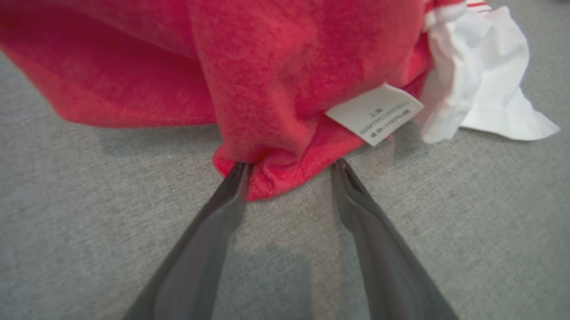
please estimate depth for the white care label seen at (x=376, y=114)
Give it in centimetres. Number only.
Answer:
8.5
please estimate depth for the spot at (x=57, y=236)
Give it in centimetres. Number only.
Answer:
7.8
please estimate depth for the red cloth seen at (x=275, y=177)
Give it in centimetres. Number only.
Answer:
9.2
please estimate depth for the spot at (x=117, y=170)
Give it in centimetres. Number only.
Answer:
8.9
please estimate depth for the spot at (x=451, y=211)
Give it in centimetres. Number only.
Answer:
10.1
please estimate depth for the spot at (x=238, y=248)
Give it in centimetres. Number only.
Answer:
8.4
